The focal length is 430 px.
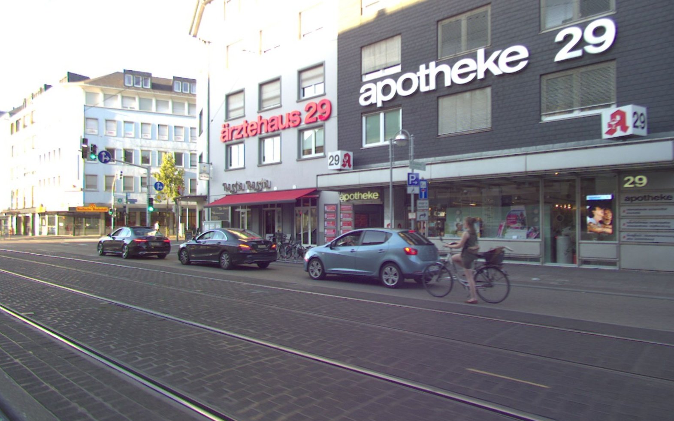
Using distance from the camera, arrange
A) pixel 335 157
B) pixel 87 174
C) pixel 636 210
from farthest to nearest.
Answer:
pixel 87 174
pixel 335 157
pixel 636 210

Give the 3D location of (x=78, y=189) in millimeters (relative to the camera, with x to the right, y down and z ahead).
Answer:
(-28334, -2282, 47213)

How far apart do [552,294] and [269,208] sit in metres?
17.4

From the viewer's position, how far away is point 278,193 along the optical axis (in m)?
23.3

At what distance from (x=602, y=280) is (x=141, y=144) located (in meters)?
49.5

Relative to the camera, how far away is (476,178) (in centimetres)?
1458

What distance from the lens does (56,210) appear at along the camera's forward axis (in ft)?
148

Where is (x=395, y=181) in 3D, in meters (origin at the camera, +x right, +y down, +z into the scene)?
(2.28, -1.12, 16.72)

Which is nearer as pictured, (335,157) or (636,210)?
(636,210)

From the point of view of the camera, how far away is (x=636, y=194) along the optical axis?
12925mm

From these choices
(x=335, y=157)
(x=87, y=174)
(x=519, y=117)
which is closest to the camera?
(x=519, y=117)

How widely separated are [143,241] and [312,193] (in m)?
8.05

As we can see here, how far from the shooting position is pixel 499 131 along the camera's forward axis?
15.6 metres

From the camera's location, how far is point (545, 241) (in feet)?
48.0

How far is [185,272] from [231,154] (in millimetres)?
15186

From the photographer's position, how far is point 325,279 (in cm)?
1167

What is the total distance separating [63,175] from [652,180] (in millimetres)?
52726

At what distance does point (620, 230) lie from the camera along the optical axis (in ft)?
45.1

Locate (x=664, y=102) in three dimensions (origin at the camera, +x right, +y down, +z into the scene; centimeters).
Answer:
(957, -308, 1246)

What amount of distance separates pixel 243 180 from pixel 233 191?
110cm

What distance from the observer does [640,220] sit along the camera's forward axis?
12829 millimetres

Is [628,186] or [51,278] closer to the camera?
[51,278]
